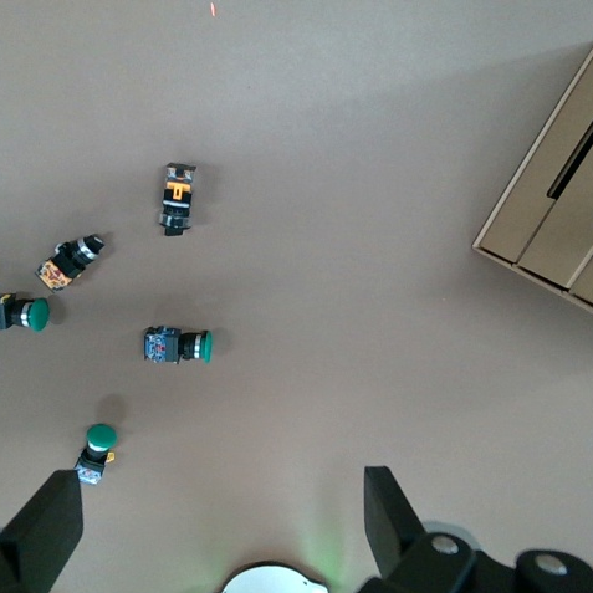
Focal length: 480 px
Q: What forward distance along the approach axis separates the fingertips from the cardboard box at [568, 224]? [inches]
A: ~11.0 in.
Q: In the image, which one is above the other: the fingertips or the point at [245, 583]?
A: The fingertips.
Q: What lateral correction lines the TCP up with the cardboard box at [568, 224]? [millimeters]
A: Right: 298 mm.
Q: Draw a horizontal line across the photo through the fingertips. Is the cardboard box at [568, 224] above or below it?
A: Above.
